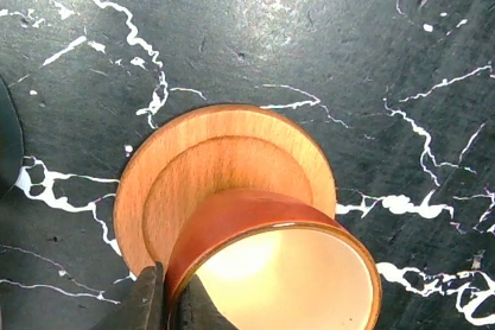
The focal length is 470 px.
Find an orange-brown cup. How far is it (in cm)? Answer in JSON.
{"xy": [278, 266], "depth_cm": 17.2}
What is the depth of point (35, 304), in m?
0.20
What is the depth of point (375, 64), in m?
0.17
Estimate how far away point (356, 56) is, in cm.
17.1
